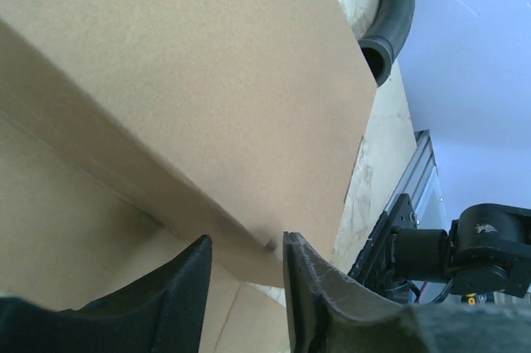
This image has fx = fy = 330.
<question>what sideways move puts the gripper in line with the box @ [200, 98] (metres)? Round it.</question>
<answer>0.02 m to the left</answer>
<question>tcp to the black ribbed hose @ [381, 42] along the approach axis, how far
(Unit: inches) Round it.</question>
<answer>10 in</answer>
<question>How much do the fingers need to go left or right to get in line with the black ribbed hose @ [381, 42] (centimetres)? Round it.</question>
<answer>12 cm to the right</answer>
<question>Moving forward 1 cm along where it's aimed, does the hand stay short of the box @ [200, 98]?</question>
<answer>yes</answer>
